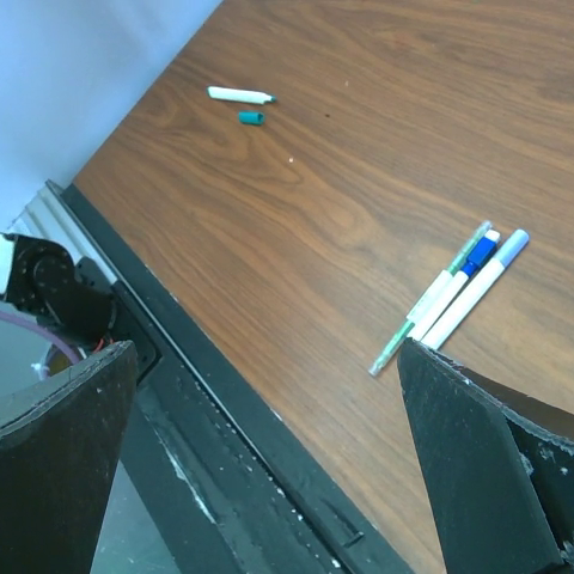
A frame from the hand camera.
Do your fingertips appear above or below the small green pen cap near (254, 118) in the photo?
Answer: In the photo, the fingertips are below the small green pen cap near (254, 118).
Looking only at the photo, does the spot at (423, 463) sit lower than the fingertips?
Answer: Yes.
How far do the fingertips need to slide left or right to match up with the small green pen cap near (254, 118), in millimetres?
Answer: It's 18 mm to the left.
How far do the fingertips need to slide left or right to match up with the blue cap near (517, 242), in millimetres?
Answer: It's 188 mm to the right.
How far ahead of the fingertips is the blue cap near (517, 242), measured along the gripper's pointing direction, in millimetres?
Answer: 175 mm in the pointing direction.
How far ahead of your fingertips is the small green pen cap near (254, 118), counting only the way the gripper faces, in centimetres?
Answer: It's 41.8 cm.
